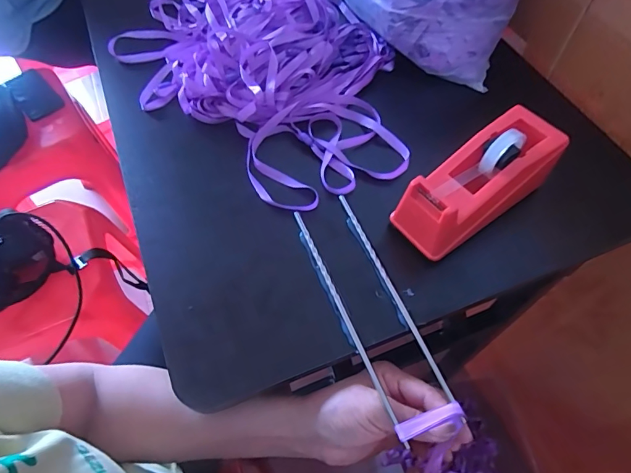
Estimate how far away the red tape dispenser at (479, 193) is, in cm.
38.7
